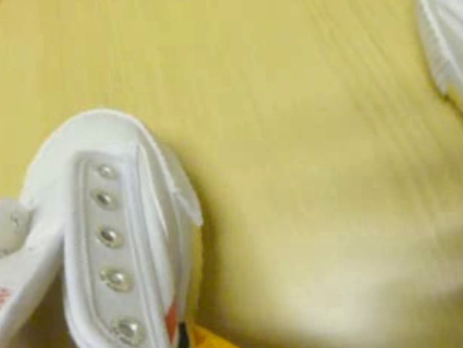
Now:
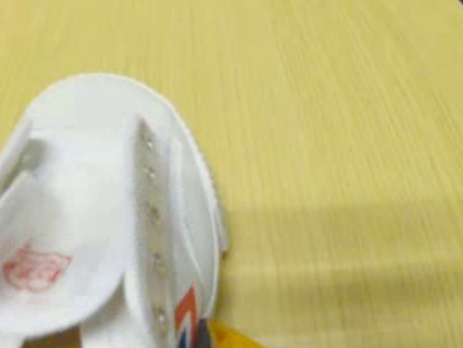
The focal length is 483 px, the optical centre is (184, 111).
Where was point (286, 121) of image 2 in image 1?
out of view
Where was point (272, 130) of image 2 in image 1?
out of view
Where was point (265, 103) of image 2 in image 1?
out of view
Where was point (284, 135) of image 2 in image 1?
out of view
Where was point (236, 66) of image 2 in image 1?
out of view
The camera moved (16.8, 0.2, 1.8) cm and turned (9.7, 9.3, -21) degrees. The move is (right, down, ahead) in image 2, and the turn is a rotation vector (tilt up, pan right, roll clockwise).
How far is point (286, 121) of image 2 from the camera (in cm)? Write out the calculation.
Same point in image 1: out of view, so can't triangulate
Estimated depth ≈ 23.7 cm
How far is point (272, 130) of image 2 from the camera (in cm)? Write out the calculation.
Same point in image 1: out of view, so can't triangulate
Estimated depth ≈ 23.3 cm
